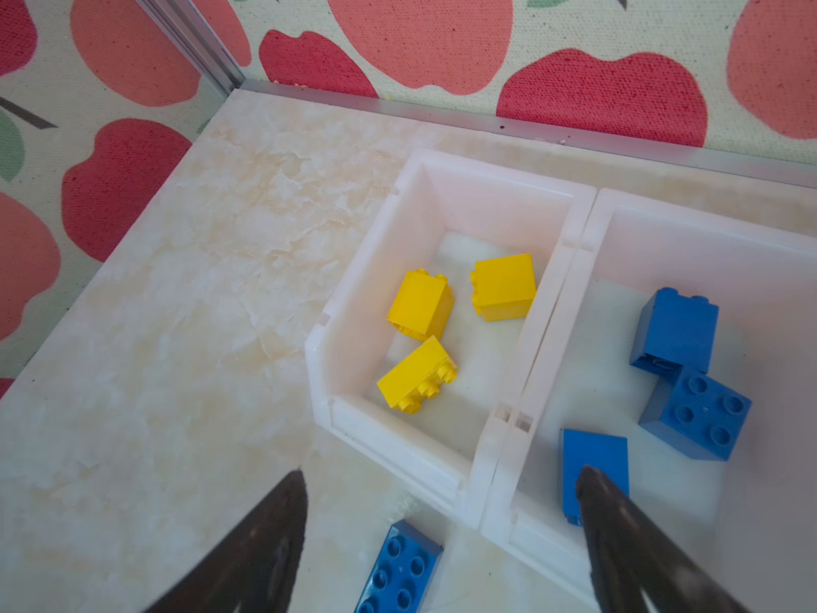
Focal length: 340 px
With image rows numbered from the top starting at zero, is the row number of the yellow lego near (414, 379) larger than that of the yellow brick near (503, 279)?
Yes
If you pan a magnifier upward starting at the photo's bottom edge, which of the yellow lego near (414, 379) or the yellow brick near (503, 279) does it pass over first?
The yellow lego
